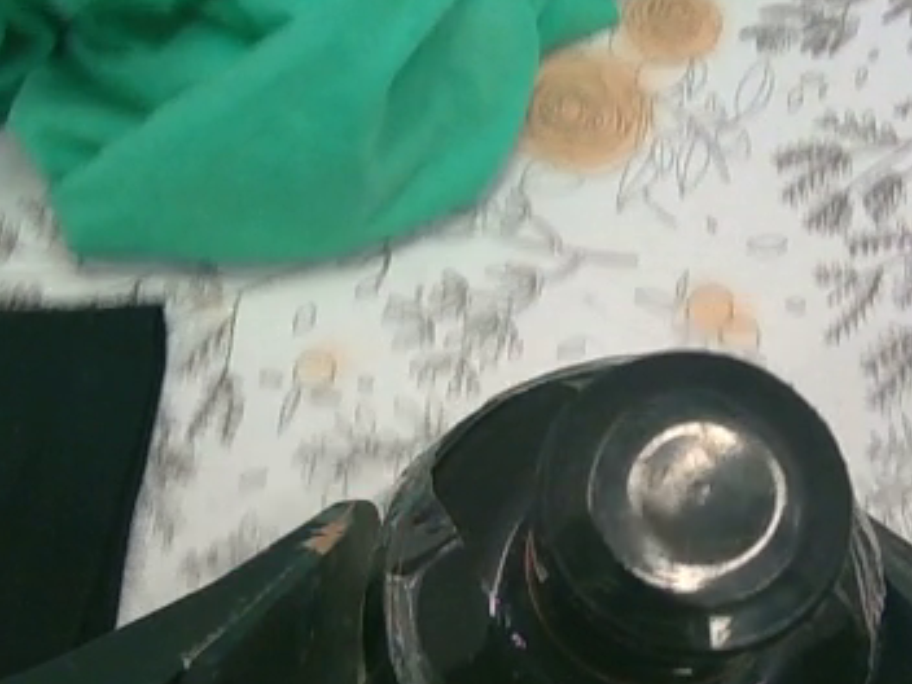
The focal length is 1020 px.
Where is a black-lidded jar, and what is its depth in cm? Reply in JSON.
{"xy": [623, 623], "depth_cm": 8.8}
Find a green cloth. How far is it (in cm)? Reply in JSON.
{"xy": [255, 11], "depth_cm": 21.3}
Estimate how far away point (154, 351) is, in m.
0.224
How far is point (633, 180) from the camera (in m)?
0.257
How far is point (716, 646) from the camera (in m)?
0.088
